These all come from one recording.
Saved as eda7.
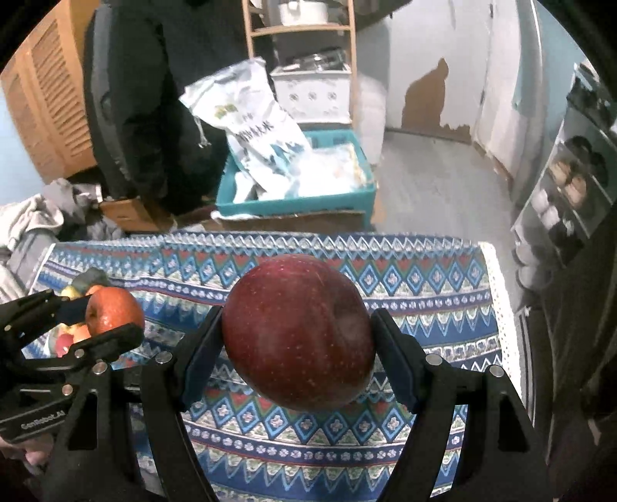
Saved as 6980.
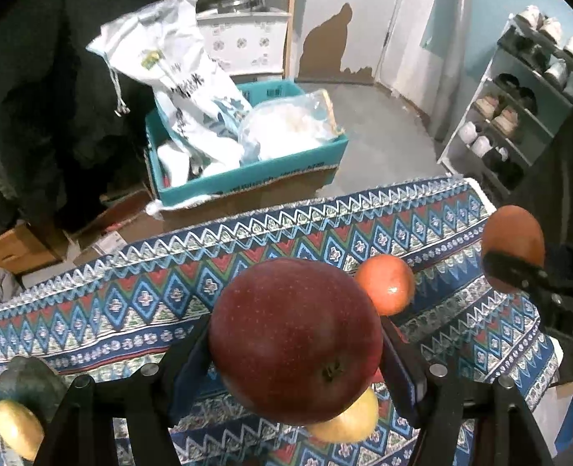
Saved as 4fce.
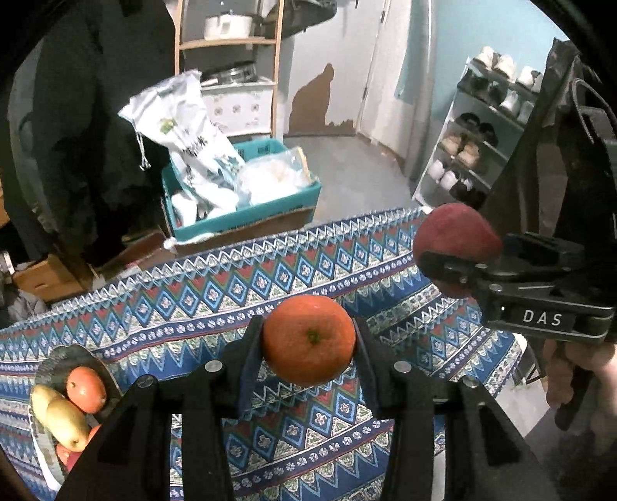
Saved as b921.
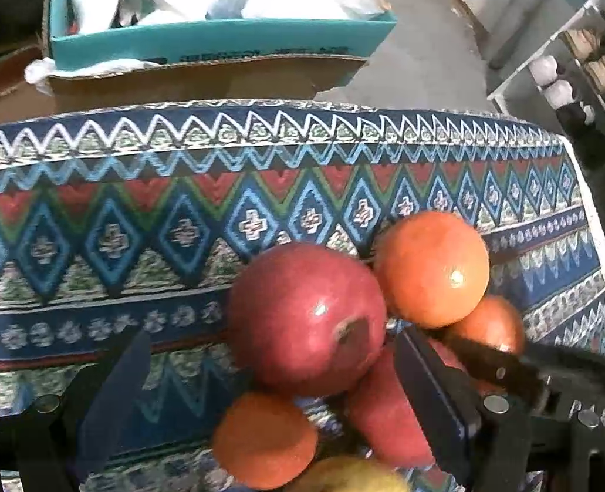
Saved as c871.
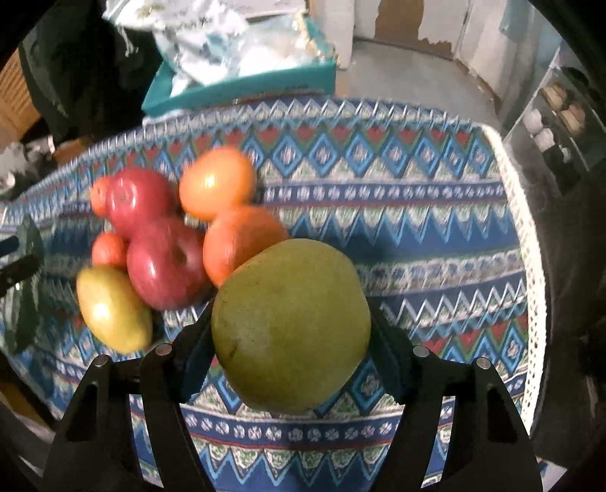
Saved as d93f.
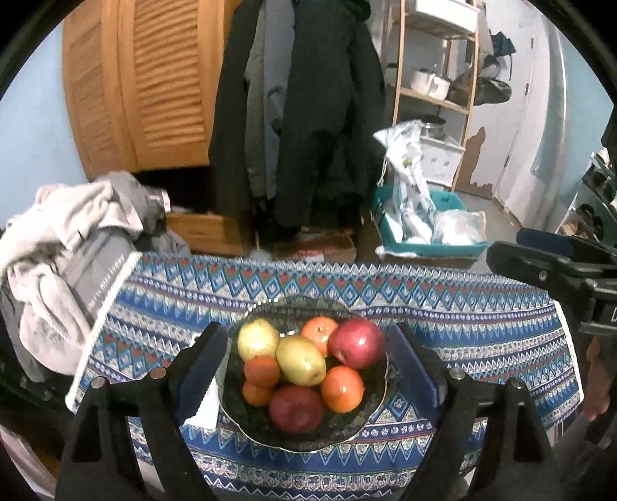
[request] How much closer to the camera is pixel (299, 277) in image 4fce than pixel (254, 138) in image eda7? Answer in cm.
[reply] 12.6 cm
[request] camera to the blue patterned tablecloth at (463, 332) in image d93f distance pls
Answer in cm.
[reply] 37.9 cm
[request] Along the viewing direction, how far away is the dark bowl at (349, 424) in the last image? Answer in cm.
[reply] 27.2 cm
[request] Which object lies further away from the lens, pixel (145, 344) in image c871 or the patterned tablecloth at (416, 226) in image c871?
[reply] the patterned tablecloth at (416, 226) in image c871
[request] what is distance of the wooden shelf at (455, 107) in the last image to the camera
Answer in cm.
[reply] 57.2 cm
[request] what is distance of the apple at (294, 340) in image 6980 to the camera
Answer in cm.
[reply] 6.9 cm
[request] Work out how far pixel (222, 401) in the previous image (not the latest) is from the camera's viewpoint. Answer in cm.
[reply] 15.1 cm
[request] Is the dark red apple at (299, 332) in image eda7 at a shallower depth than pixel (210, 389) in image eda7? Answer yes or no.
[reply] yes
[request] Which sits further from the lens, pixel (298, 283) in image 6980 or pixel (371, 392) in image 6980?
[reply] pixel (371, 392) in image 6980
